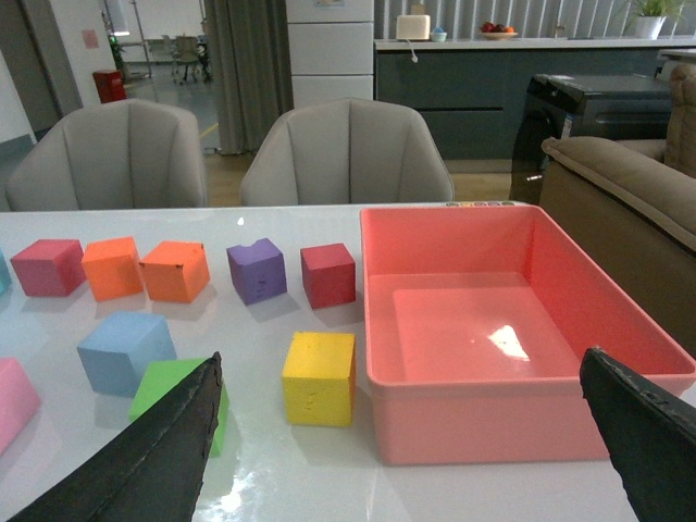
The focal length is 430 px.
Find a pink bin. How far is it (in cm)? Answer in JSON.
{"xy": [653, 359], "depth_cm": 35.9}
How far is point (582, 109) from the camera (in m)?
1.68
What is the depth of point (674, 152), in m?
1.43
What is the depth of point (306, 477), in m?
0.36
